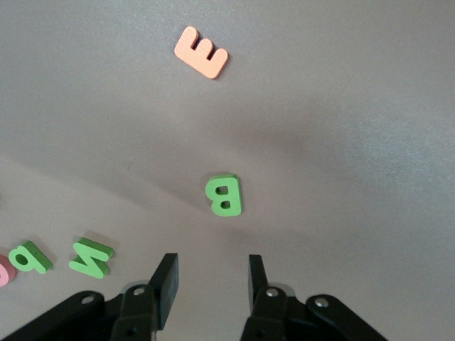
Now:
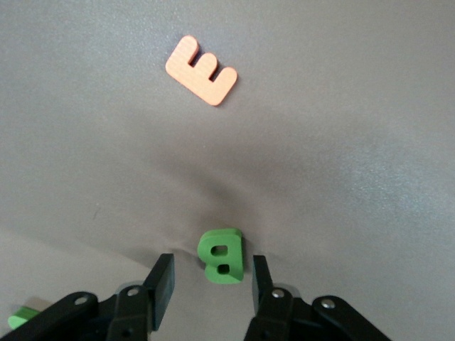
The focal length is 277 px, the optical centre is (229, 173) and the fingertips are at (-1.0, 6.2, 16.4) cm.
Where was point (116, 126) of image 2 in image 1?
[141, 98]
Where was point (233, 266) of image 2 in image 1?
[233, 203]
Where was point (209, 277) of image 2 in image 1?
[215, 211]
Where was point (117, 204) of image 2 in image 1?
[145, 158]
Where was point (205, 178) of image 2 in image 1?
[209, 135]
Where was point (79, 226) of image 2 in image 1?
[118, 176]
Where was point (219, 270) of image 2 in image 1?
[222, 206]
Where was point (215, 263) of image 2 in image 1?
[219, 200]
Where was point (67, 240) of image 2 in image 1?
[110, 186]
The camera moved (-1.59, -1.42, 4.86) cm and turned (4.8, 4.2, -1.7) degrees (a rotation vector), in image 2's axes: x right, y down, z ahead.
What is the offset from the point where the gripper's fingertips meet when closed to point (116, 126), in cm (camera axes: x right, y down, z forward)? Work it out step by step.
Same point in image 1: (141, 98)
Lens distortion: small
Without the rotation = (141, 98) rotated by (-4.8, -4.2, 1.7) degrees = (122, 118)
Disparity in y = 118 - 126 = -8 px, too small to triangulate
Depth ≈ 14.6 cm
Right of the camera = (x - centre x) · depth / focal length = (116 - 229) · 14.6 / 277 = -6.0 cm
Down from the camera = (y - centre y) · depth / focal length = (126 - 173) · 14.6 / 277 = -2.5 cm
From the fingertips = (right, down, depth) - fingertips = (-6.0, -2.5, 14.6) - (-1.0, 6.2, 16.4) = (-5.0, -8.7, -1.8) cm
Would the fingertips close on that exact spot? no
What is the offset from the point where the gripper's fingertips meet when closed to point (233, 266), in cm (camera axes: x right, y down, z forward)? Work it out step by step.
Same point in image 1: (233, 203)
Lens distortion: small
Without the rotation = (233, 203) rotated by (-4.8, -4.2, 1.7) degrees = (211, 227)
Disparity in y = 227 - 266 = -39 px
Pixels from centre = 227 - 173 = 54 px
Depth = (focal length · move down - pixels from centre · move ahead) / disparity = (277 · (-1.42) - 54 · 4.86) / (-39) = (-393.34 - 262.44) / (-39) = -655.78 / (-39) = 16.8 cm
Right of the camera = (x - centre x) · depth / focal length = (233 - 229) · 16.8 / 277 = 0.2 cm
Down from the camera = (y - centre y) · depth / focal length = (266 - 173) · 16.8 / 277 = 5.6 cm
From the fingertips = (right, down, depth) - fingertips = (0.2, 5.6, 16.8) - (-1.0, 6.2, 16.4) = (1.2, -0.6, 0.4) cm
Would the fingertips close on that exact spot? yes
